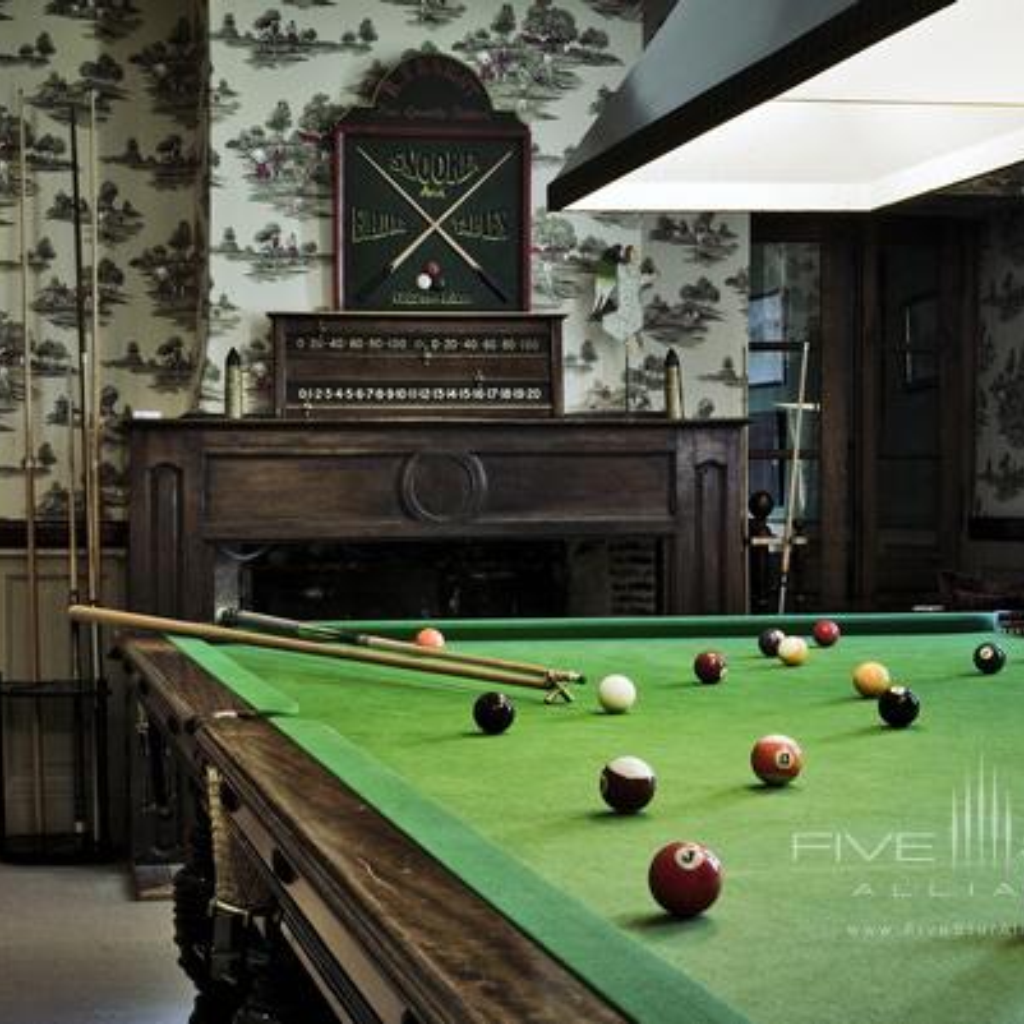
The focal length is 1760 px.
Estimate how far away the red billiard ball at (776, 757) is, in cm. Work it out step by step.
Endpoints: (749, 760), (803, 760)
Physical size ≈ 5.9 cm
Size in pixels = 803 − 749 = 54 px
Distance = focal length × physical size / size in pixels = 1760 × 5.9 / 54 = 192.3 cm
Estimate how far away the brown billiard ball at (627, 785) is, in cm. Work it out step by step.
Endpoints: (627, 755), (627, 815)
Physical size ≈ 6.0 cm
Size in pixels = 815 − 755 = 60 px
Distance = focal length × physical size / size in pixels = 1760 × 6.0 / 60 = 176.0 cm
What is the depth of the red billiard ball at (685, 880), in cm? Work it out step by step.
Endpoints: (685, 840), (685, 920)
Physical size ≈ 5.9 cm
Size in pixels = 920 − 840 = 80 px
Distance = focal length × physical size / size in pixels = 1760 × 5.9 / 80 = 129.8 cm
